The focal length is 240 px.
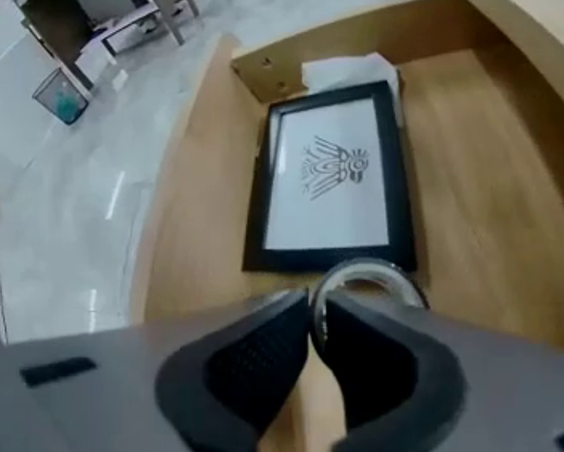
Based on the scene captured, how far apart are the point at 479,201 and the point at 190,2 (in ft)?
6.096

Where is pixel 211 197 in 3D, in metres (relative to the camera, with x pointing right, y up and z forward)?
(-0.047, 0.018, 0.158)

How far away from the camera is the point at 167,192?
0.431ft

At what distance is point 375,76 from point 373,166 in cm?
8.3

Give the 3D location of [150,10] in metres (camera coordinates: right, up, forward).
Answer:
(-0.815, 1.157, 0.979)

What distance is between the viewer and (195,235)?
14.4 cm

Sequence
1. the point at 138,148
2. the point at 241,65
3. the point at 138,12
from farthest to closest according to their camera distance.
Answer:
the point at 138,12
the point at 138,148
the point at 241,65

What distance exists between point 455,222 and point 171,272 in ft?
0.529

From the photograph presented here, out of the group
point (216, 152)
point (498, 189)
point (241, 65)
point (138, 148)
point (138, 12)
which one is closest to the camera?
point (498, 189)

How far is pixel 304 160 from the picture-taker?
0.176 meters

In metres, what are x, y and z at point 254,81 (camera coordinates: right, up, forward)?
(-0.031, 0.139, 0.210)

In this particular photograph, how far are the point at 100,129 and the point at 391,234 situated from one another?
135.2cm

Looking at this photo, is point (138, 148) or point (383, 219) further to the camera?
point (138, 148)

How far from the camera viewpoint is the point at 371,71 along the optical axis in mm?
160

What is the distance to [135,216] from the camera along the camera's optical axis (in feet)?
2.329

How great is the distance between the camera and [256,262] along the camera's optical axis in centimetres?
16.9

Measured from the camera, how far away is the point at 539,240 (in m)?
0.093

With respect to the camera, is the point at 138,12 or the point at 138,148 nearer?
the point at 138,148

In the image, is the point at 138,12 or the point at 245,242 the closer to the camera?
the point at 245,242

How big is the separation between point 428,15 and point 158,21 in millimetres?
2099

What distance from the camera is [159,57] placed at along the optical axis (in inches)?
43.01

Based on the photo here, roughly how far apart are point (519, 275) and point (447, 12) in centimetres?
19.8

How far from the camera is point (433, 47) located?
144mm
